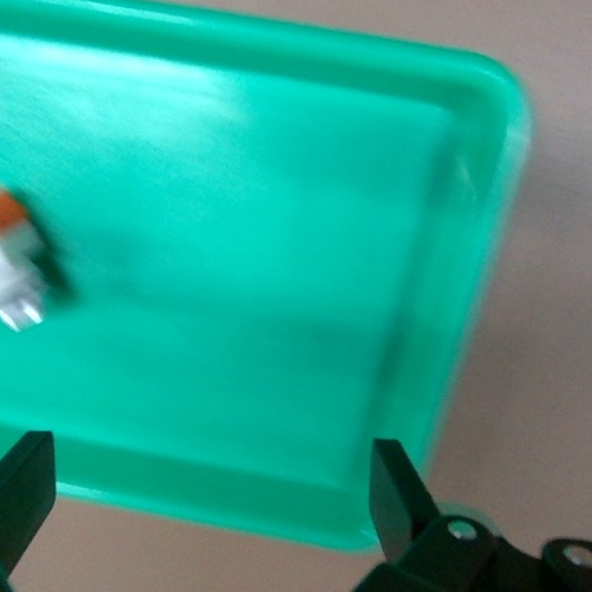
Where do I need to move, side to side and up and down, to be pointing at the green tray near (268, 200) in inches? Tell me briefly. Translate 0.8 inches right and 3.3 inches up.
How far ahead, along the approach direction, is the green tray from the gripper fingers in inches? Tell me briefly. Around 4.0 inches to go.
